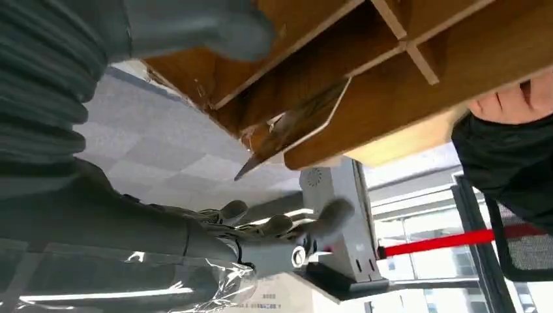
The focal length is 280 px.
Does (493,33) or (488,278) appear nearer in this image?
(493,33)

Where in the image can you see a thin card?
(293, 127)

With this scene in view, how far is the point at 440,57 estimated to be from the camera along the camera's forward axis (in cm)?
12.8

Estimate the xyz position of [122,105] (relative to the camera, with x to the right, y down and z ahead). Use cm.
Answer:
(-84.2, -29.0, 152.5)

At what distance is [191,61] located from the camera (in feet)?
0.53

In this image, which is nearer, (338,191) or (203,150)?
(338,191)

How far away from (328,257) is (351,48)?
1157 mm

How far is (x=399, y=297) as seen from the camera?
10.668 ft

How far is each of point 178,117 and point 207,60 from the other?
1605 mm

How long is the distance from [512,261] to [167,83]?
94.9 centimetres

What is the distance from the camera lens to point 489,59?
0.11 m

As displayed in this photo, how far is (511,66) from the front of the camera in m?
0.11

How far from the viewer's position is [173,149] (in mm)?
2020

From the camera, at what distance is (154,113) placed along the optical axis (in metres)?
1.61

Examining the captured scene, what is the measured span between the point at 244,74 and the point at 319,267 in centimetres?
116.8

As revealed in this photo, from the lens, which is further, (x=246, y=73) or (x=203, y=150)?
(x=203, y=150)

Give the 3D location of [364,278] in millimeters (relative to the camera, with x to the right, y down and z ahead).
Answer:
(343, 470, 1097)

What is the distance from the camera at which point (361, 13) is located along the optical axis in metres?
0.13
